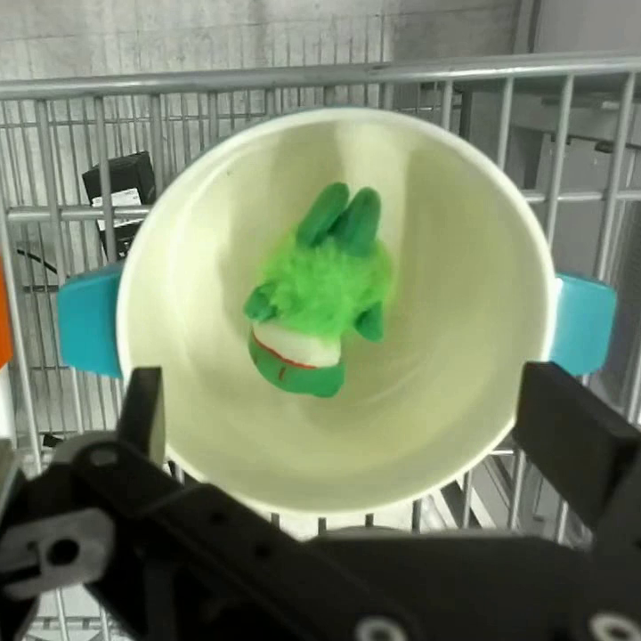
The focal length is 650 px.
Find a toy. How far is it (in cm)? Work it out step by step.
Location: (324, 294)
Endpoints: (266, 379), (379, 228)
Span in pixels = √((379 − 266)² + (379 − 228)²) = 189 px
Physical span ≈ 6.4 cm
Depth = focal length × physical span ÷ span in pixels = 650 × 6.4 ÷ 189 = 22.0 cm
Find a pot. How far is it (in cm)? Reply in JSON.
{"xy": [370, 472], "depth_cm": 21.9}
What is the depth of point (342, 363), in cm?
23.0
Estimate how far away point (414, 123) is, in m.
0.17
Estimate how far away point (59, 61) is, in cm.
94.6
